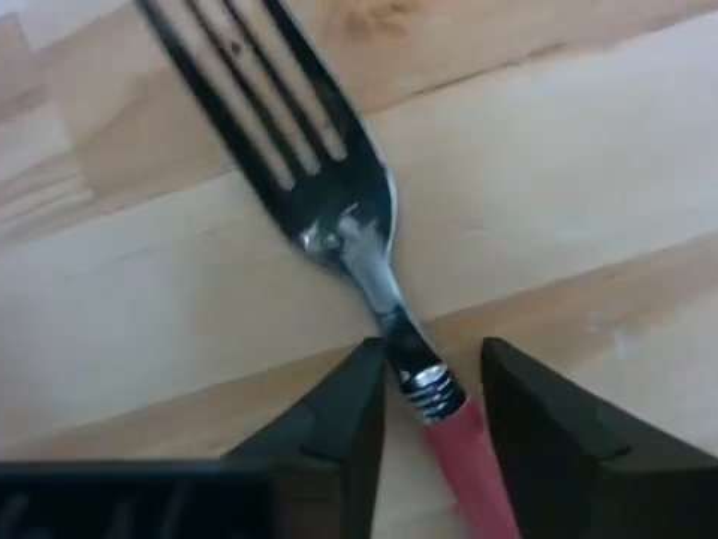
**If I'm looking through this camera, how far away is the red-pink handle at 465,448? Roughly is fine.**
Around 10 centimetres

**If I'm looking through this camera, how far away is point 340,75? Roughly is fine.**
Around 10 centimetres

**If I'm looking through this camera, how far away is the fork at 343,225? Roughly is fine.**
Around 10 centimetres

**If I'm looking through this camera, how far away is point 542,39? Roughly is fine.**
Around 9 centimetres

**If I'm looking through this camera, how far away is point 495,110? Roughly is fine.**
Around 10 centimetres

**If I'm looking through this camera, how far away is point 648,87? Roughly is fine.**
Around 10 centimetres

